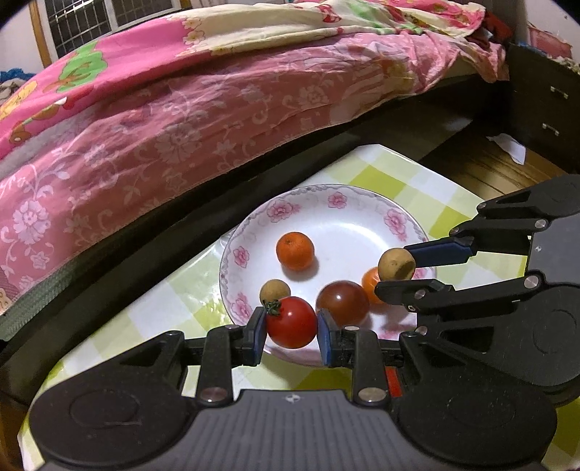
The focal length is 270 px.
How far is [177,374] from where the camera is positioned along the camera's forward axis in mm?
78

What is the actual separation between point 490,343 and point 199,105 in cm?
27.6

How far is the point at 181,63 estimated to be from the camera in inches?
8.02

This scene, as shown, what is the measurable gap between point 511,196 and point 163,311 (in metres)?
0.298

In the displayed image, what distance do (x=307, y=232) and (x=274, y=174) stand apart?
7.9 centimetres

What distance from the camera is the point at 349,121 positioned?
33.7 centimetres

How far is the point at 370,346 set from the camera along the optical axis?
0.294ft

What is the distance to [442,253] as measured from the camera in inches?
6.05

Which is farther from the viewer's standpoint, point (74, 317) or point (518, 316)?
point (74, 317)

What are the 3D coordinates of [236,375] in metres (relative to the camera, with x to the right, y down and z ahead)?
(-0.046, 0.100, 0.200)

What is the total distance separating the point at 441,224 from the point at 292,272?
0.566 ft

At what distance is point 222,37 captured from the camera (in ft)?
0.796

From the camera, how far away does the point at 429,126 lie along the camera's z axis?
1.576ft

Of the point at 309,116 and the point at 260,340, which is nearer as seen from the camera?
the point at 260,340

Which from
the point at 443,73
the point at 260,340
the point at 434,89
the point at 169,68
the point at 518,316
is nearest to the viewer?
the point at 518,316

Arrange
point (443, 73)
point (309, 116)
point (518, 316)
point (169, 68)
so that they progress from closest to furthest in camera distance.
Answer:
point (518, 316) → point (169, 68) → point (309, 116) → point (443, 73)

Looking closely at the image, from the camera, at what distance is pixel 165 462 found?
0.035 m

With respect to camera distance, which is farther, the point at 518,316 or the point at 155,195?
the point at 155,195

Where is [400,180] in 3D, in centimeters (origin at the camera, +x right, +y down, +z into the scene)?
(13.5, -8.8, 31.1)

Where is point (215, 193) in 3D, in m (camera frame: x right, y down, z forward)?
(-0.084, -0.063, 0.282)

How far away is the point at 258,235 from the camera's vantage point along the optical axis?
26.2cm

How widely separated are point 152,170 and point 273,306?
6.71 inches

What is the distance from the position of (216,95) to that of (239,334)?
0.223 meters
